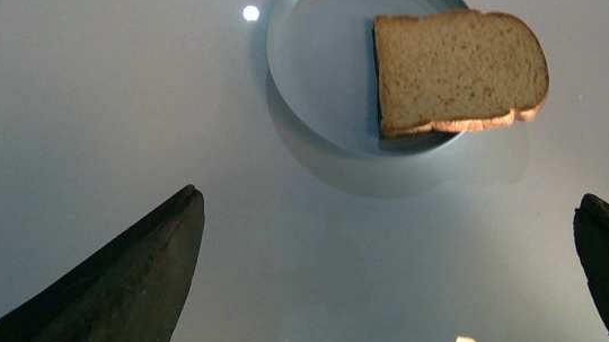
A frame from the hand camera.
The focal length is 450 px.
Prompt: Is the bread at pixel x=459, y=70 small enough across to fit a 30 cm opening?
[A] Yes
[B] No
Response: A

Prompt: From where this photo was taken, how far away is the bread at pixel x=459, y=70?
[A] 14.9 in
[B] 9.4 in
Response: A

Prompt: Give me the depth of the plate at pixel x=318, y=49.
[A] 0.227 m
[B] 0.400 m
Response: B

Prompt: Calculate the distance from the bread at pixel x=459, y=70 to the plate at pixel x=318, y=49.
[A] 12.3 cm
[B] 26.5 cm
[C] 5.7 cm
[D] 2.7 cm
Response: A

